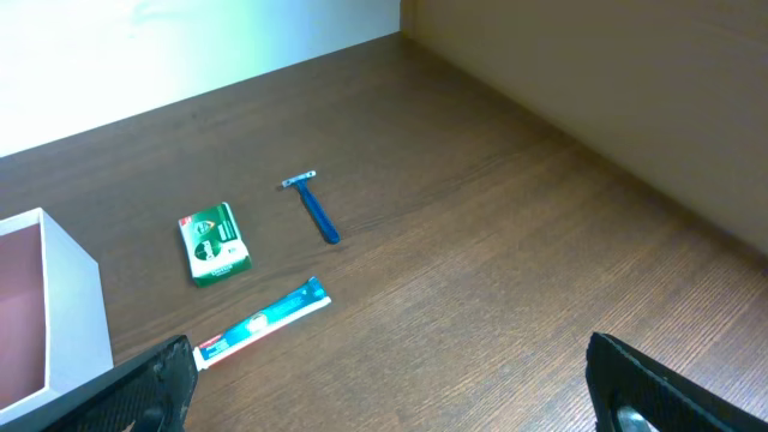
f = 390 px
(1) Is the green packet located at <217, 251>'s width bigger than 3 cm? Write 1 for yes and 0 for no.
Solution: 1
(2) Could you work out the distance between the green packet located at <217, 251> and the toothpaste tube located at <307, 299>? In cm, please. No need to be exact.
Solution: Around 11 cm.
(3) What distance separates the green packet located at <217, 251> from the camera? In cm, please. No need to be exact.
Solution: Around 40 cm.
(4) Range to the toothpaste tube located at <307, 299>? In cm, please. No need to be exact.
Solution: Around 38 cm.
